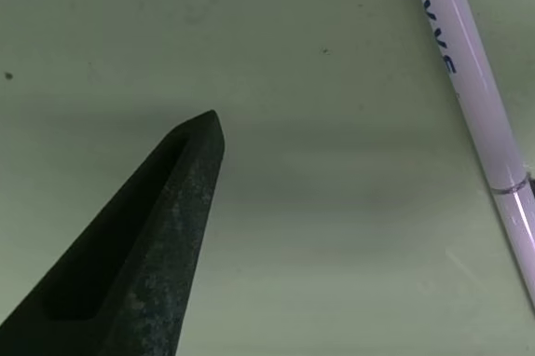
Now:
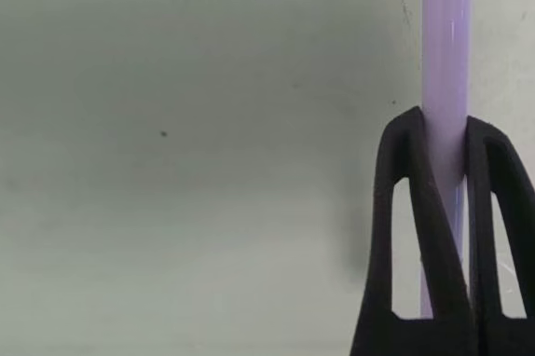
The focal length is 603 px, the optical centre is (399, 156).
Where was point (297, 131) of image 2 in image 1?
[194, 83]
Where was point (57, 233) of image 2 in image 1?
out of view
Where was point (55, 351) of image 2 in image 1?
out of view
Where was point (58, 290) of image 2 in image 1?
out of view
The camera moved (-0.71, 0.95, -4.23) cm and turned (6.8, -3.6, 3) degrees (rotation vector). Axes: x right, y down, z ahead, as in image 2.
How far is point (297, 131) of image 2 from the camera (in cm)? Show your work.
Match in image 1: (194, 83)
Lens distortion: small
Without the rotation = (194, 83) rotated by (-6.8, 3.6, -3) degrees = (235, 165)
Disparity in x = 235 - 297 = -62 px
Pixels from centre = 235 - 399 = -164 px
Depth = (focal length · move right - pixels from centre · move ahead) / disparity = (603 · (-0.71) - (-164) · (-4.23)) / (-62) = (-428.13 - 693.72) / (-62) = -1121.85 / (-62) = 18.1 cm
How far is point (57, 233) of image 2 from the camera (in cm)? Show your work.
Match in image 1: out of view, so can't triangulate
Depth ≈ 18.2 cm
